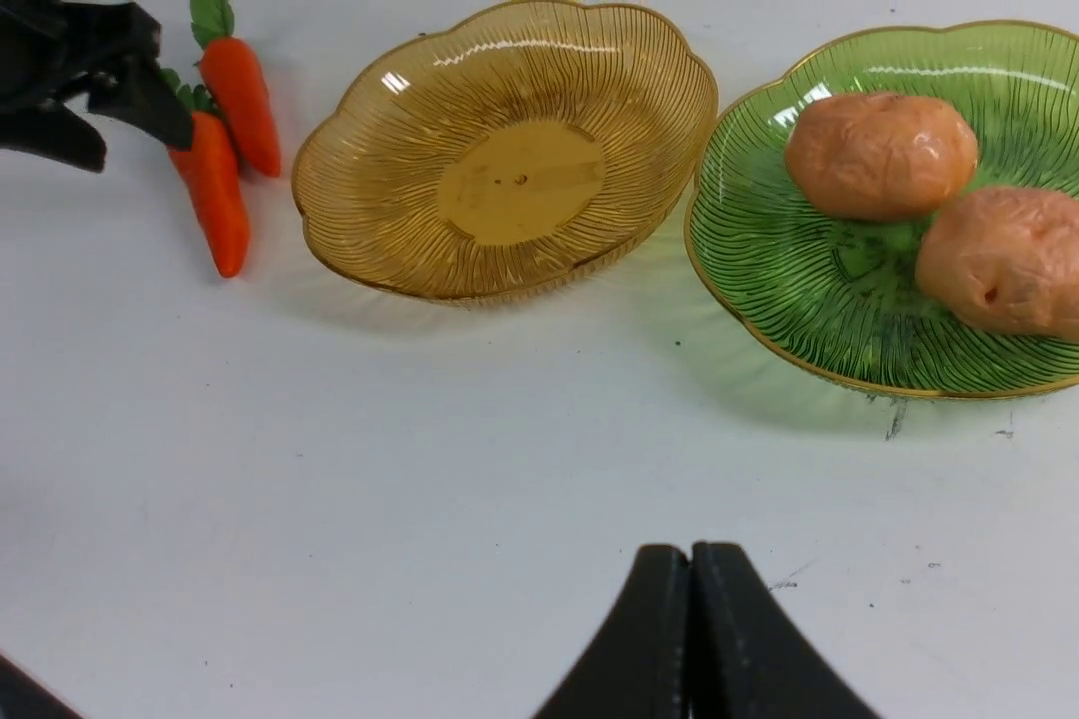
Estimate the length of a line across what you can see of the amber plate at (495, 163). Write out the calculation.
Physical size ~ 24.2 cm
Edge pixels: (305, 237), (709, 70)
Size in pixels = sqrt((709 - 305)**2 + (237 - 70)**2) = 437 px
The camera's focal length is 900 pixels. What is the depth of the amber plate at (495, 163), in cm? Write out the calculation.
Depth = focal length * physical size / size in pixels = 900 * 24.2 / 437 = 49.8 cm
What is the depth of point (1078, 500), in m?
0.375
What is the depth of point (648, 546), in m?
0.398
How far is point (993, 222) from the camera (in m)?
0.385
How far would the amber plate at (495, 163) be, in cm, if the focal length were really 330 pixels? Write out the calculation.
Depth = focal length * physical size / size in pixels = 330 * 24.2 / 437 = 18.3 cm
